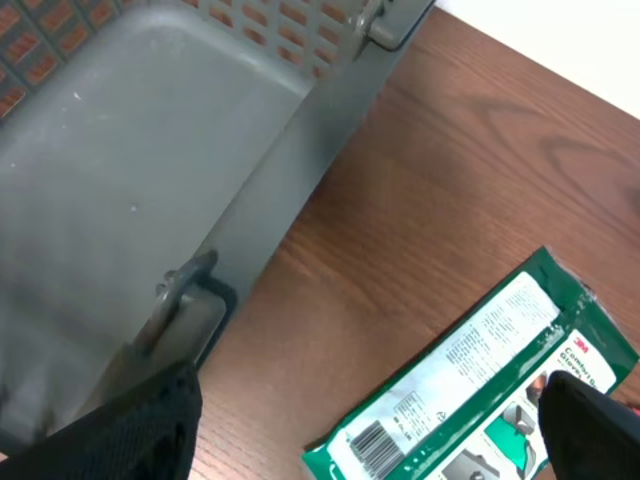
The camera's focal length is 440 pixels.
the green packet at (446, 426) left/right from fingers: 7 cm to the right
hand-cam up/down offset from the tool axis to the green packet at (446, 426): 22 cm down
forward fingertip travel left to the green packet at (446, 426): 18 cm
